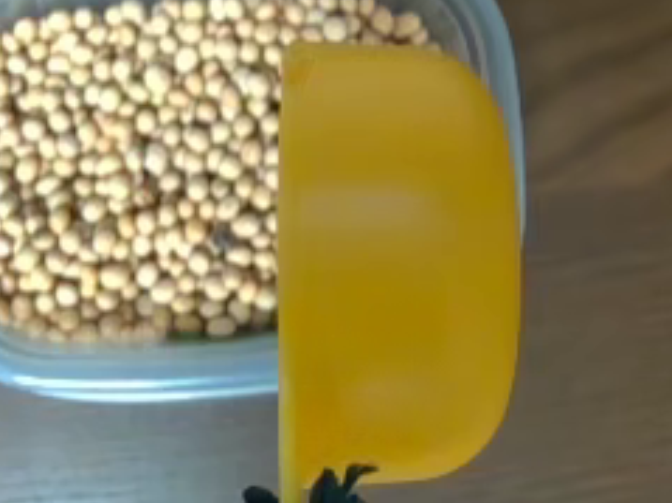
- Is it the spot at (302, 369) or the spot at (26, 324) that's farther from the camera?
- the spot at (26, 324)
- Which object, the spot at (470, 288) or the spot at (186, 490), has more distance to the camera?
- the spot at (186, 490)
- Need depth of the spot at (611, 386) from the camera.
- 315 mm
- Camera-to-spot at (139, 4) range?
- 248 mm
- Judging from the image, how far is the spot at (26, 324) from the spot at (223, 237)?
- 58 mm
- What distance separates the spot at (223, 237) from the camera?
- 243 mm
